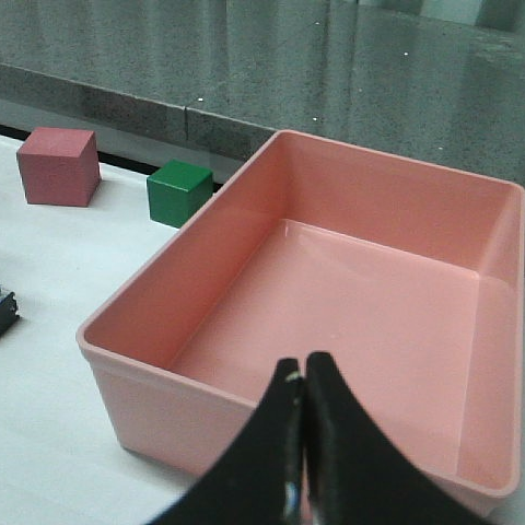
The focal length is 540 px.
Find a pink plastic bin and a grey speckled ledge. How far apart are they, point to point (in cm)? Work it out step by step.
Pink plastic bin: at (377, 259), depth ≈ 54.2 cm
Grey speckled ledge: at (210, 76), depth ≈ 63.8 cm
Difference in the image plane ≈ 28.3 cm
Depth difference = 63.8 - 54.2 = 9.6 cm
Distance = √(difference in the image plane² + depth difference²) = √(28.3² + 9.6²) = 29.9 cm
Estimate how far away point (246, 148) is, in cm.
56.9
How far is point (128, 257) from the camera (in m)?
0.510
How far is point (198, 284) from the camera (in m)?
0.423
